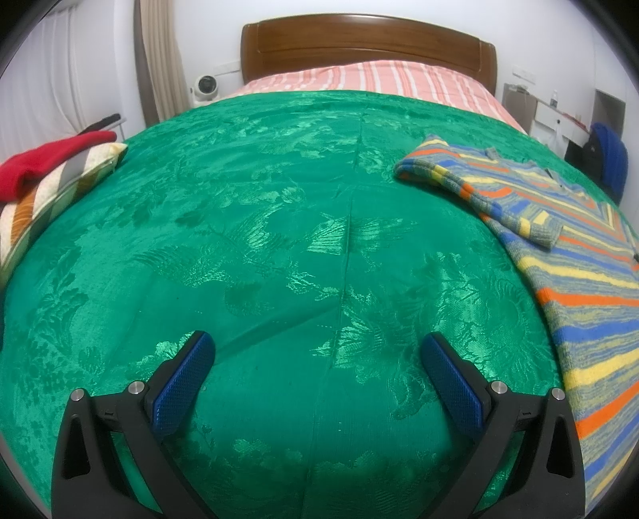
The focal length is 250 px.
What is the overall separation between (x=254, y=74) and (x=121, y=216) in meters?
1.675

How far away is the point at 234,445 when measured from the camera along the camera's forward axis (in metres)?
0.064

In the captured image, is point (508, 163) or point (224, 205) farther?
point (508, 163)

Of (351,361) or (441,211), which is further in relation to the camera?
(441,211)

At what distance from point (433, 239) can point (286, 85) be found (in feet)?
4.653

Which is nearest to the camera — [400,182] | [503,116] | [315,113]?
[400,182]

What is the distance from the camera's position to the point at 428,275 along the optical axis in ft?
0.384

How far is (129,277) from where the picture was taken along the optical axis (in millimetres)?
121

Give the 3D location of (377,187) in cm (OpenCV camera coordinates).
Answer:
(4.9, -6.1, 19.0)

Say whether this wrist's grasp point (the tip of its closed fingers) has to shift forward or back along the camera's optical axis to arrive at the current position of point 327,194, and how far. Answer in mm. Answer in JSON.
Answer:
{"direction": "forward", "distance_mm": 45}

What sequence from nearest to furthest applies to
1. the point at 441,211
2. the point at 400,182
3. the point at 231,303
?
1. the point at 231,303
2. the point at 441,211
3. the point at 400,182

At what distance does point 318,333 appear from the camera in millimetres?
98

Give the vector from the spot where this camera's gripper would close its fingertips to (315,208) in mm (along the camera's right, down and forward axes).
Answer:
(0, -71, 31)

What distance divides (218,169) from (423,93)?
117.6 cm

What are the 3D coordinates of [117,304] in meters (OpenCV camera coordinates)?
(-0.114, 0.024, 0.106)

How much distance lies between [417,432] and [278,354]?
6.1 centimetres

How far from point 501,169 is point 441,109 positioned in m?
0.524

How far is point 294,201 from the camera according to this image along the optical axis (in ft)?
0.559

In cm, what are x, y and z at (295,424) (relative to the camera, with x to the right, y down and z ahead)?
(-0.7, 5.5, 7.1)

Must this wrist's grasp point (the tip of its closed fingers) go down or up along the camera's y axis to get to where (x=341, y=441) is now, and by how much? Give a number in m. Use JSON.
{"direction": "down", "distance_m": 0.025}

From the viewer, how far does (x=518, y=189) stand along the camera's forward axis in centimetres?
19.6

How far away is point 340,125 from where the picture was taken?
1.076 ft

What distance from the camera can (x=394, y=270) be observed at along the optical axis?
121 millimetres

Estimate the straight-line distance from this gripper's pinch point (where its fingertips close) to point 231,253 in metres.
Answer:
0.062

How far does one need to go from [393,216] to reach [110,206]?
0.281 m

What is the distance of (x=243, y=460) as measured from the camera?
60 mm

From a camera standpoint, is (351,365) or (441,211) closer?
(351,365)
